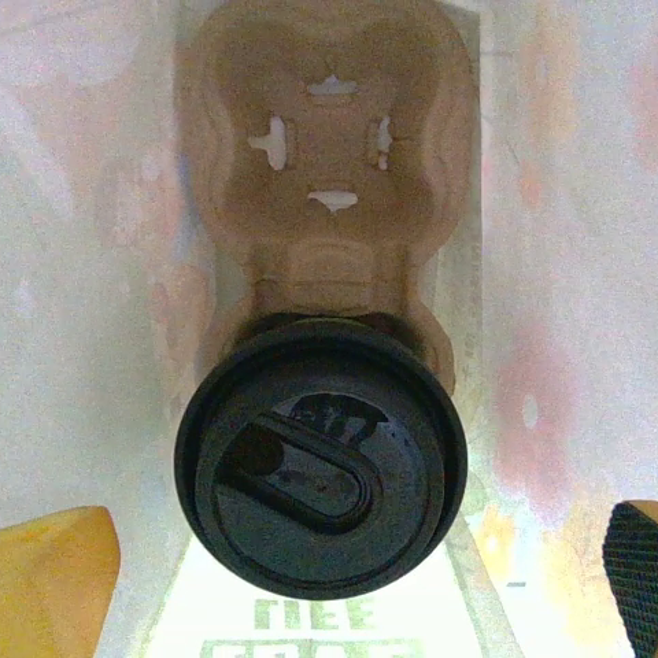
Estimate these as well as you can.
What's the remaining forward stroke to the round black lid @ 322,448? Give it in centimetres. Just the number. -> 5
